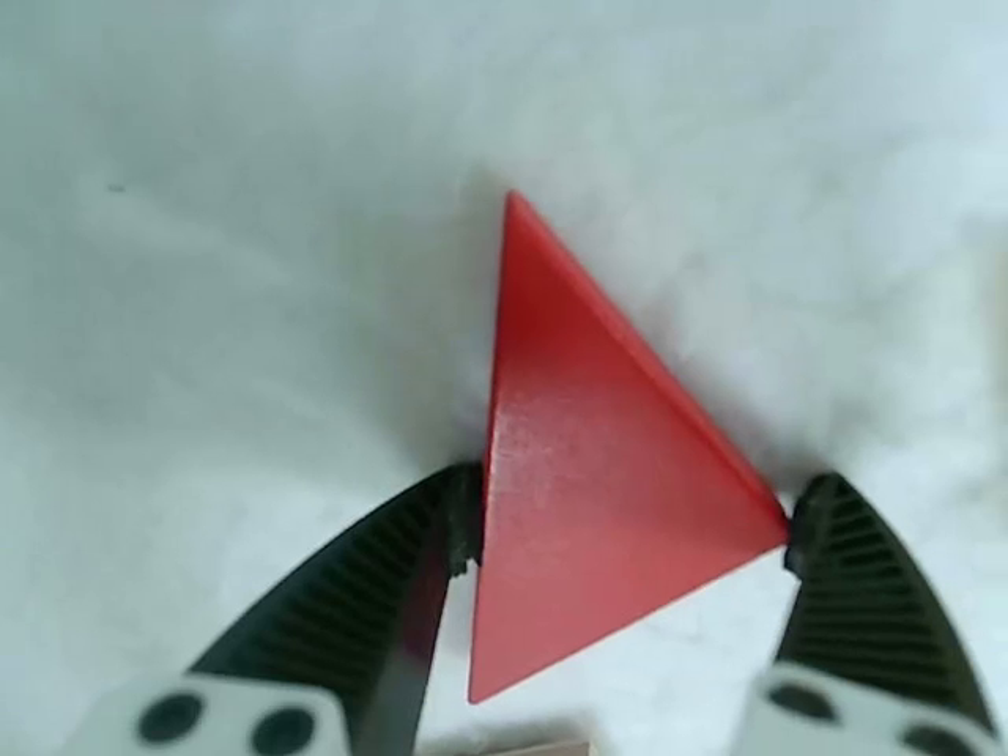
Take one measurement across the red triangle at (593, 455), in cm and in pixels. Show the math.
Actual span ≈ 4.3 cm
Edges: (489, 447), (750, 467)
Span in the image = √((750 − 489)² + (467 − 447)²) = 262 px
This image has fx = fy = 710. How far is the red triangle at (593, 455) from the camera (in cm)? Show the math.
Depth = focal length × actual span ÷ span in the image = 710 × 4.3 ÷ 262 = 11.7 cm
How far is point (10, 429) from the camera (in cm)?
12.7
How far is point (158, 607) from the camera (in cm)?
14.8
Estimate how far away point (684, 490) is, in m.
0.12
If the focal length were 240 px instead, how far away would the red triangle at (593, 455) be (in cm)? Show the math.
Depth = focal length × actual span ÷ span in the image = 240 × 4.3 ÷ 262 = 3.9 cm
